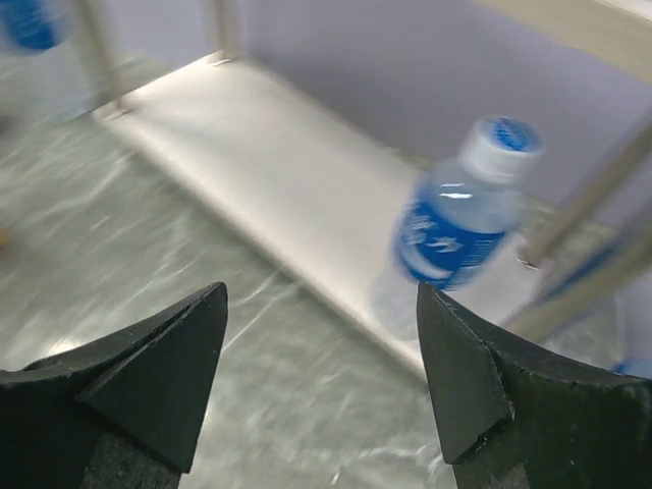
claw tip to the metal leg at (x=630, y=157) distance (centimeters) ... 27.8
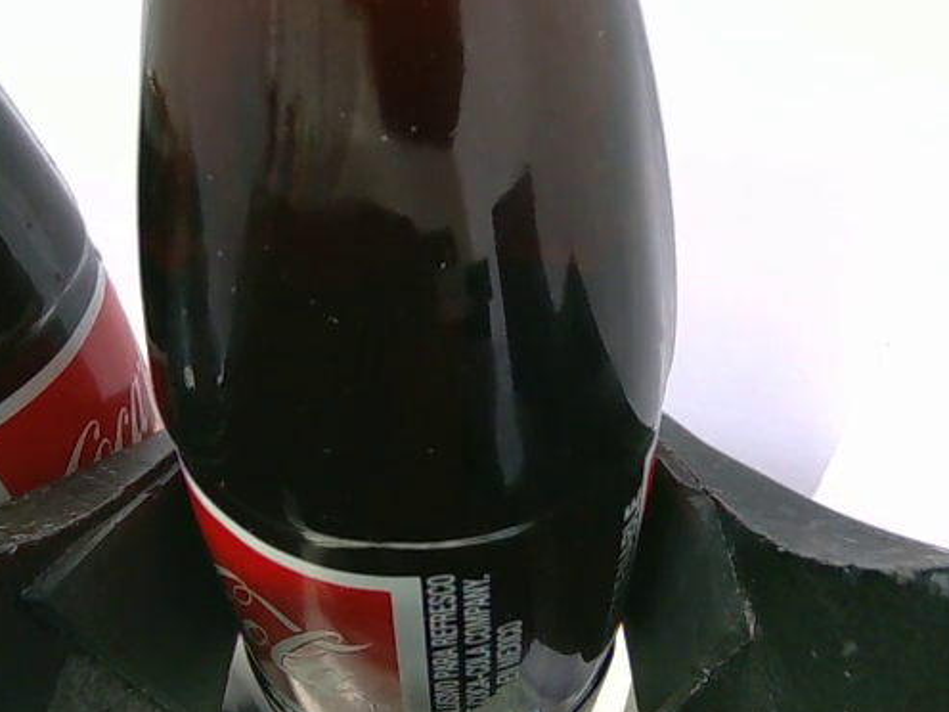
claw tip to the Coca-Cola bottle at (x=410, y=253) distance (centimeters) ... 8.6
